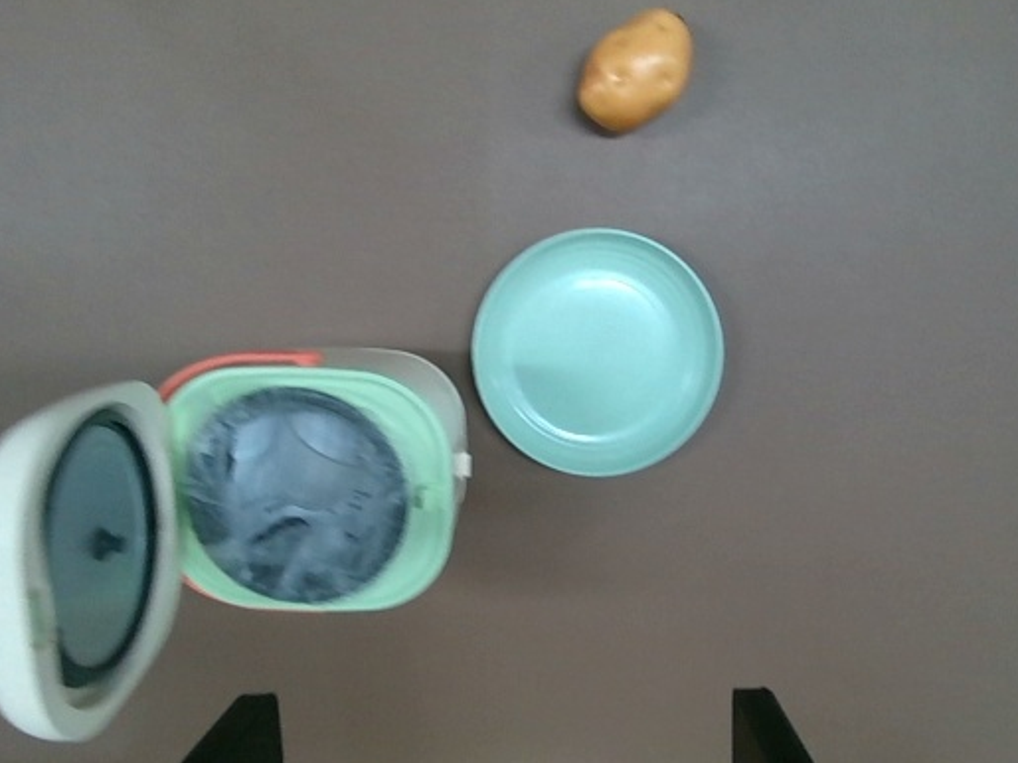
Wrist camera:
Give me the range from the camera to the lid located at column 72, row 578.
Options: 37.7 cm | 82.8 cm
37.7 cm
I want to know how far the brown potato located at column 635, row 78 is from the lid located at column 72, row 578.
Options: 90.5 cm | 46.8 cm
46.8 cm
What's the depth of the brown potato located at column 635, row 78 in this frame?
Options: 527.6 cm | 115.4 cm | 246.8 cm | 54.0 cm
54.0 cm
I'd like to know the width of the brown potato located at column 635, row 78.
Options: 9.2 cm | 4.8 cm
9.2 cm
